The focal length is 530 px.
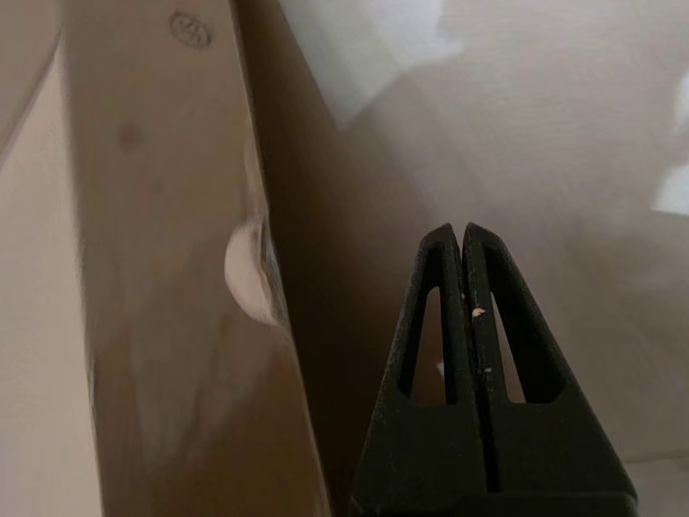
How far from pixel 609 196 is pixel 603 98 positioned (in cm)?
2.6

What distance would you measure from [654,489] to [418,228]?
11.1 cm

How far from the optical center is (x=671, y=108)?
0.121m

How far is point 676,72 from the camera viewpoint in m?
0.119

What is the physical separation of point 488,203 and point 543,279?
29mm

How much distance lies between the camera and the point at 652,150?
0.124 meters

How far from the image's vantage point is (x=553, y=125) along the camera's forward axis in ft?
0.464

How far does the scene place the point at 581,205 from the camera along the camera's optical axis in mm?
139

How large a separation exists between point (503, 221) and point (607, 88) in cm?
4.7

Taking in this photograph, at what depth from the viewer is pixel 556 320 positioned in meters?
0.153

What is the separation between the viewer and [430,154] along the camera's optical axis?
6.74 inches

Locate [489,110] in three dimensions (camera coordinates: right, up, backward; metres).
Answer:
(0.044, 0.045, -0.155)

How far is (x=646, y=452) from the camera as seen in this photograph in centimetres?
14.9

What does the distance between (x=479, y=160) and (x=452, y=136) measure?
12 mm

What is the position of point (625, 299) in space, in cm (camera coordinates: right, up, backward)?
(7.8, -1.1, -13.8)

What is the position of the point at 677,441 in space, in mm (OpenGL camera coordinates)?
(97, -54, -142)

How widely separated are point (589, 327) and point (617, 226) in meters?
0.032

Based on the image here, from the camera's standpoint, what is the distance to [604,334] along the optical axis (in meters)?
0.145
